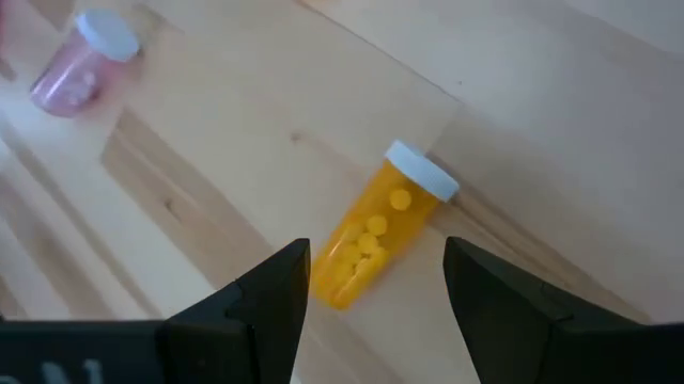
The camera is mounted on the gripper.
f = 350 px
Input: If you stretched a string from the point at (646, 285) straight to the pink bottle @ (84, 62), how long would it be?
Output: approximately 10.5 inches
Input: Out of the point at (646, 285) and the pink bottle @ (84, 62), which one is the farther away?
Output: the pink bottle @ (84, 62)
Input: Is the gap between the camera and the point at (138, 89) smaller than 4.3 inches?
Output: no
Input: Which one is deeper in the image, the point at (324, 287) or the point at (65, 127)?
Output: the point at (65, 127)
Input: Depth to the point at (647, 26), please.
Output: approximately 4.0 inches
